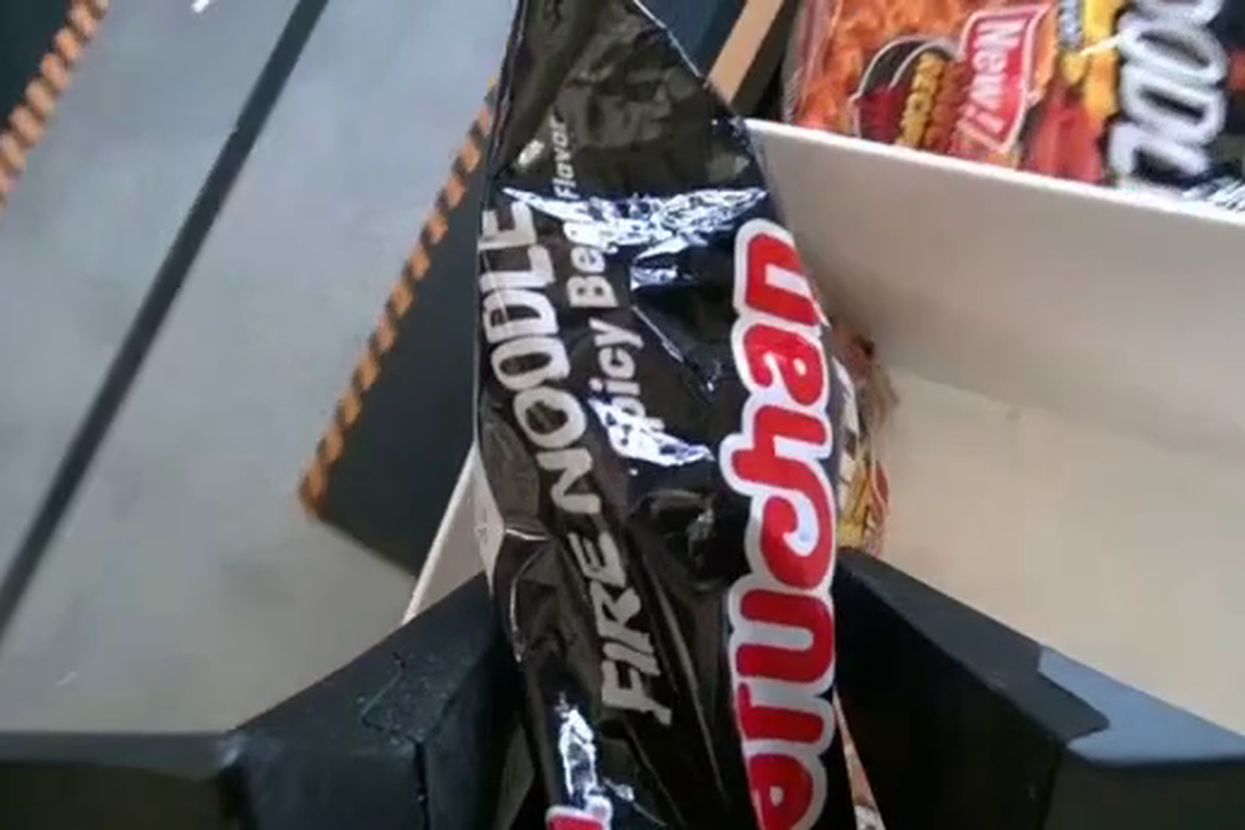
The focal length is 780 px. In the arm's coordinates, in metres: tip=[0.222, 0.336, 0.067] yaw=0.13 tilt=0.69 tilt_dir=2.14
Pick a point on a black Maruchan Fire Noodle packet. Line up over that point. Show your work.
Black Maruchan Fire Noodle packet: pixel (663, 456)
Where the gripper would land: (681, 574)
Error right in the picture ≈ 0.008 m (as if seen from straight overhead; perspective puts the point's pixel left of the landing spot)
Error up in the picture ≈ 0.008 m
Picture right, in the arm's axes = (cos(yaw), sin(yaw)) = (cos(0.13), sin(0.13)) = (0.992, 0.130)
Picture up, in the arm's axes = (-sin(yaw), cos(yaw)) = (-0.130, 0.992)
Move = error right * picture right + error up * picture up = 0.008 * (0.992, 0.130) + 0.008 * (-0.130, 0.992) = (0.007, 0.009) m
New position = tip + move = (0.222, 0.336) + (0.007, 0.009) = (0.229, 0.345) m
Length of the move = sqrt(0.007^2 + 0.009^2) = 0.011 m
Lined up before moving (within 0.02 m)? 0.011 < 0.02, so yes
